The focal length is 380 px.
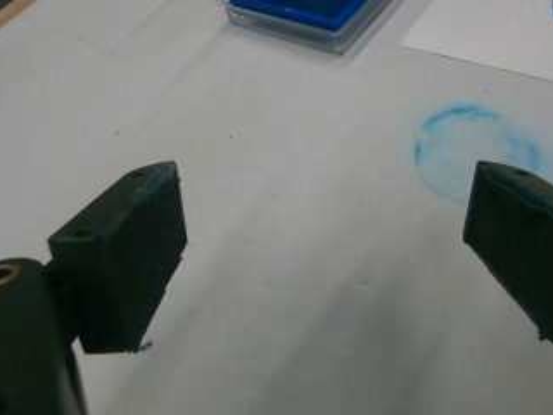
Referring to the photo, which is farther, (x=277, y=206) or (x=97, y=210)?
(x=277, y=206)

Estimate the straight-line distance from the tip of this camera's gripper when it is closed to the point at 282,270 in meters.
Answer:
0.049

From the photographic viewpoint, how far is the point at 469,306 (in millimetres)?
117

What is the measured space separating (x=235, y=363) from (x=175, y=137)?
0.121 m

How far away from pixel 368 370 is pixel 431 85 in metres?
0.127

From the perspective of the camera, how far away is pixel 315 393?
0.119 m

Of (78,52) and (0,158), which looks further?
(78,52)

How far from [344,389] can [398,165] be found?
0.088 m

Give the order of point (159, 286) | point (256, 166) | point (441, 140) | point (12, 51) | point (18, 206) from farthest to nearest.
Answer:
point (12, 51), point (18, 206), point (256, 166), point (441, 140), point (159, 286)

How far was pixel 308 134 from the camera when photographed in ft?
0.576

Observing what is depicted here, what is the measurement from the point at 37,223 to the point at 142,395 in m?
0.112

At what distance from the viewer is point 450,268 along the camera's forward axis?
0.125 meters

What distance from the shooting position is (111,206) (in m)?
0.082

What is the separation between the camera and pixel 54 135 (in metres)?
0.235

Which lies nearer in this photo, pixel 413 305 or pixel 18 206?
pixel 413 305

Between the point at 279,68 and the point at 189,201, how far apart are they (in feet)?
0.293

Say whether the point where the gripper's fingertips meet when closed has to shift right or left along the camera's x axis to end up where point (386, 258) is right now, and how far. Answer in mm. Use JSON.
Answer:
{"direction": "right", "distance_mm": 27}

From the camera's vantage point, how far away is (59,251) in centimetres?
7.2

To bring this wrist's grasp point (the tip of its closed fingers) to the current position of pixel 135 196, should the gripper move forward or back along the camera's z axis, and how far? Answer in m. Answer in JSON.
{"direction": "back", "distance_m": 0.022}

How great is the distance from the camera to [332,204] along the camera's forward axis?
152 millimetres

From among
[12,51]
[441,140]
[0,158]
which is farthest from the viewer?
[12,51]

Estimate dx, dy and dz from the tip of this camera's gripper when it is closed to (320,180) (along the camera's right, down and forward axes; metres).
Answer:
(0.006, -0.007, 0.053)

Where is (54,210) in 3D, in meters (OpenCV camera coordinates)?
(-0.113, 0.001, 0.200)

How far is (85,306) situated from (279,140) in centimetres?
12.1

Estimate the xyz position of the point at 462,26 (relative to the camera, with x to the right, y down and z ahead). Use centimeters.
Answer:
(9.3, -9.1, 18.1)

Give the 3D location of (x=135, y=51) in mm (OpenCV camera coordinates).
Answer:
(-94, -105, 259)

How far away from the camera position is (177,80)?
8.96 inches
